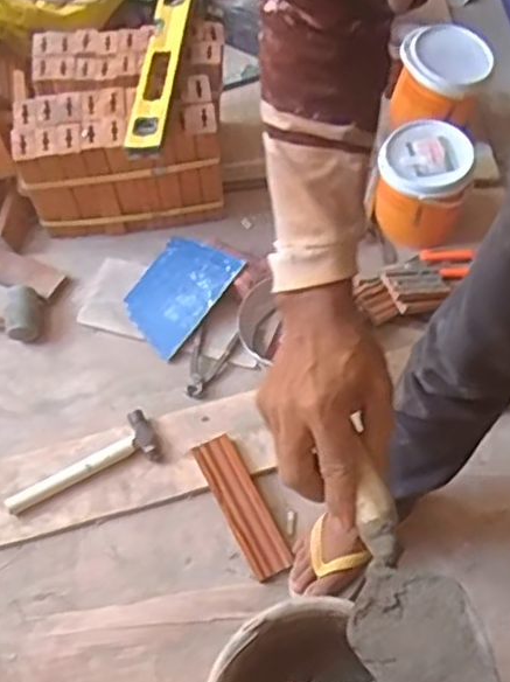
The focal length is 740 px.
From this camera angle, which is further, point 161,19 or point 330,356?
point 161,19

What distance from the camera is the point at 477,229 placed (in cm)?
139.5

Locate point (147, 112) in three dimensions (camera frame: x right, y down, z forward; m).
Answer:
(-0.174, -0.367, 1.222)

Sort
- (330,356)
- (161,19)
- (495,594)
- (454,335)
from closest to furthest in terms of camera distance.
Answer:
(330,356)
(454,335)
(495,594)
(161,19)

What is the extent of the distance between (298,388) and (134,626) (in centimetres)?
72.8

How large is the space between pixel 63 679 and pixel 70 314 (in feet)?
2.041

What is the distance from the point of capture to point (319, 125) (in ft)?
1.589

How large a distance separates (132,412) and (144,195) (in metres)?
0.400

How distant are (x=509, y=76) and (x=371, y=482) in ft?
4.471

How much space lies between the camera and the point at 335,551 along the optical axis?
1.055 m

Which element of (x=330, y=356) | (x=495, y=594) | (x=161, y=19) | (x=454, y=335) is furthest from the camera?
(x=161, y=19)

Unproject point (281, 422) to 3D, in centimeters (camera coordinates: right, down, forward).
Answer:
(1.8, 5.4, 48.9)

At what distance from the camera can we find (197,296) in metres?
1.296

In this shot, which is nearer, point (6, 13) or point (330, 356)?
point (330, 356)

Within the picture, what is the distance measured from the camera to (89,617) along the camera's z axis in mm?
1071

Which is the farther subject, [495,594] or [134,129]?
[134,129]

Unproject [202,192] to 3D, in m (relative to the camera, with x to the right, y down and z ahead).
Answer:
(-0.096, -0.269, 1.369)

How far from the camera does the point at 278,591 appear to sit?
1.070 meters

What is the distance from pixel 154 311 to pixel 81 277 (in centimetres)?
17.7

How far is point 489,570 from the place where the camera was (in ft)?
3.541

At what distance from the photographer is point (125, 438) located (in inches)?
46.80

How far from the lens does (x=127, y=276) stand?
1363 millimetres

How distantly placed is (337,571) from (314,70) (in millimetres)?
765
